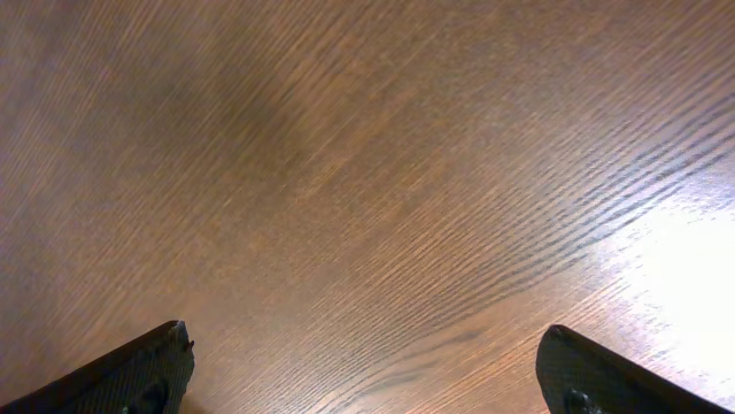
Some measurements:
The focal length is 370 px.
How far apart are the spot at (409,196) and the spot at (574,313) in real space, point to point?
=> 12.0 centimetres
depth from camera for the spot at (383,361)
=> 24.9 centimetres
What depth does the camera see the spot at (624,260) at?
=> 20.7 centimetres
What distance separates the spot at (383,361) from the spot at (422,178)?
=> 12.6 centimetres
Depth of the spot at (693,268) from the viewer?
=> 20.2 centimetres
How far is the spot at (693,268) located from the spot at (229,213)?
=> 27.3 centimetres
